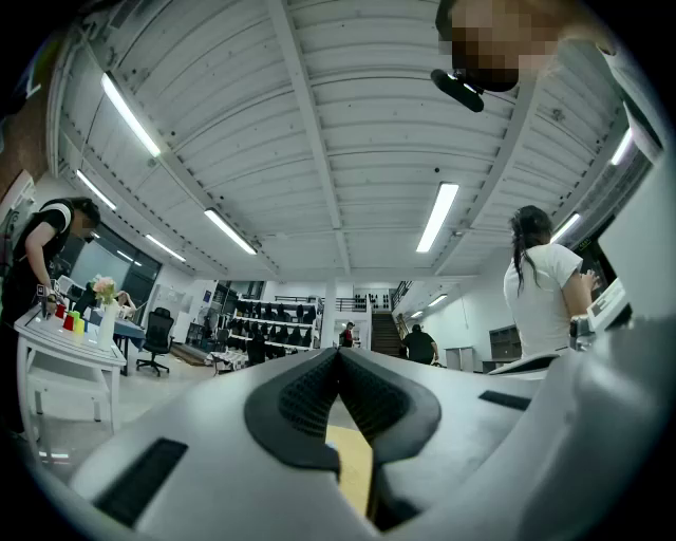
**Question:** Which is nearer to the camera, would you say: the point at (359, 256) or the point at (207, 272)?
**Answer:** The point at (359, 256)

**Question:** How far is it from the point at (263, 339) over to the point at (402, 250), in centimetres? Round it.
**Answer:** Approx. 322 cm

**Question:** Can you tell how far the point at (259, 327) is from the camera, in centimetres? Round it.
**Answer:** Approx. 306 cm

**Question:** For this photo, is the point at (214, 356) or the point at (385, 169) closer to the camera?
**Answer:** The point at (385, 169)

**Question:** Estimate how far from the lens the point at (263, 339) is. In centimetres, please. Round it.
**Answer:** Approx. 274 cm

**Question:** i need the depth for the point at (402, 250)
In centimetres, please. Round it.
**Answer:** Approx. 305 cm

